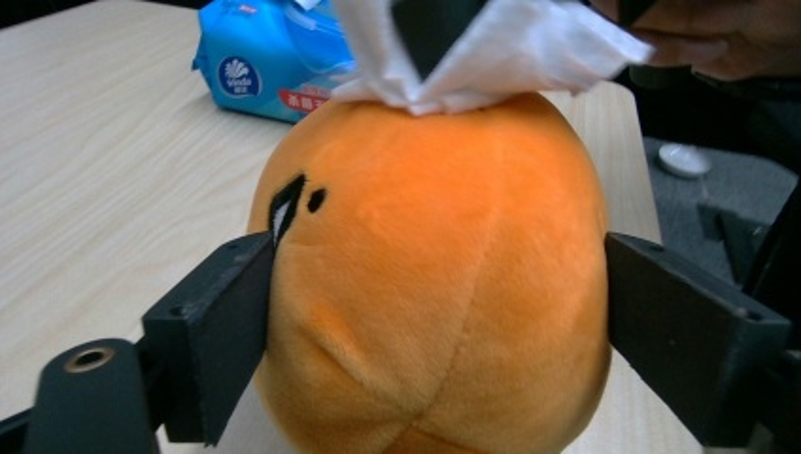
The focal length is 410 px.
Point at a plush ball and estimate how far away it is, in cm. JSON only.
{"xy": [444, 275], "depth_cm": 6.9}
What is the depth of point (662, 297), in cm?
7.5
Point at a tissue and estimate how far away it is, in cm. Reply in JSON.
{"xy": [492, 48], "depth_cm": 8.9}
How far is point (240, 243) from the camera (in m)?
0.08
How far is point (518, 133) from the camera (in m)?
0.10
